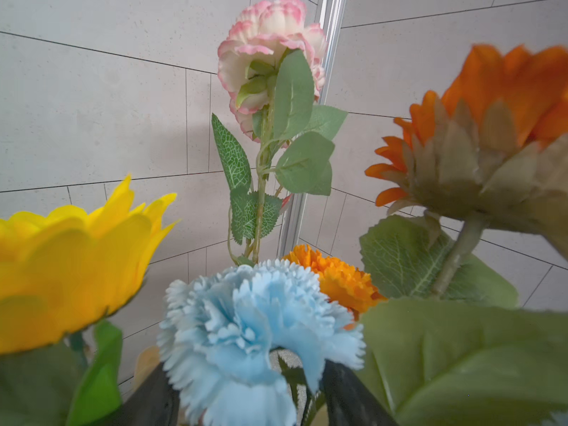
how far away is pixel x=97, y=106 from the camera in this shot
I need it in inches. Roughly is fine. 10 in.
What's the spatial distance between pixel x=350, y=83 and pixel x=97, y=106, in inches? Roughly is fine. 15 in.
Which one is more distant from the lens: the pink carnation at pixel x=269, y=55 or the orange gerbera at pixel x=513, y=128? The pink carnation.
